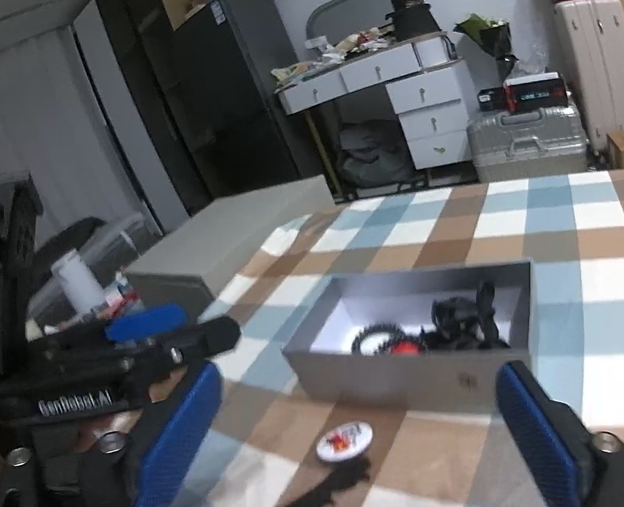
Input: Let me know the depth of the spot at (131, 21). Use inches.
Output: Close to 86.5 inches.
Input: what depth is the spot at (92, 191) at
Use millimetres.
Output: It's roughly 3002 millimetres from the lens.
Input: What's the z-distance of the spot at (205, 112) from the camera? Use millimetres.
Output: About 2285 millimetres.
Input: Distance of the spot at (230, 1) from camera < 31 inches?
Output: no
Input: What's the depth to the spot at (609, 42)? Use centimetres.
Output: That's 94.0 centimetres.
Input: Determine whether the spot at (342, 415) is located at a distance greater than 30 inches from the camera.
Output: no
